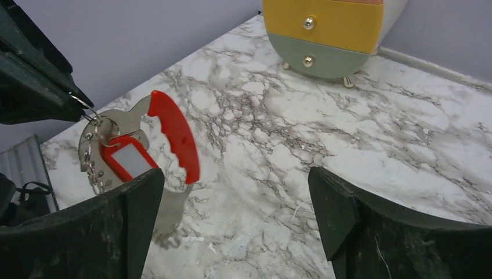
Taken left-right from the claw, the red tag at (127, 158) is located 6.6cm to the left.
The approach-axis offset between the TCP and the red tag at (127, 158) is 0.9cm.
